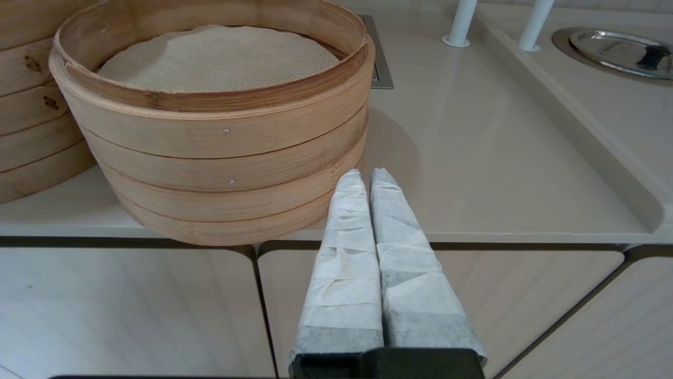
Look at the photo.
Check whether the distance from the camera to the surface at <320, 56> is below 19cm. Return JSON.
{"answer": false}
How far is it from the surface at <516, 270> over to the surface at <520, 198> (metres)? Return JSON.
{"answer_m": 0.081}
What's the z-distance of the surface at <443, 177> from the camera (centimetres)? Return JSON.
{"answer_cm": 40.0}
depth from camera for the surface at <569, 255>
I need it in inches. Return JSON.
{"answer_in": 14.3}
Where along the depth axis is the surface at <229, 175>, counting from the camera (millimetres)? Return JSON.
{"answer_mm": 254}
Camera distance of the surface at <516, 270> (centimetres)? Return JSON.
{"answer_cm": 37.9}
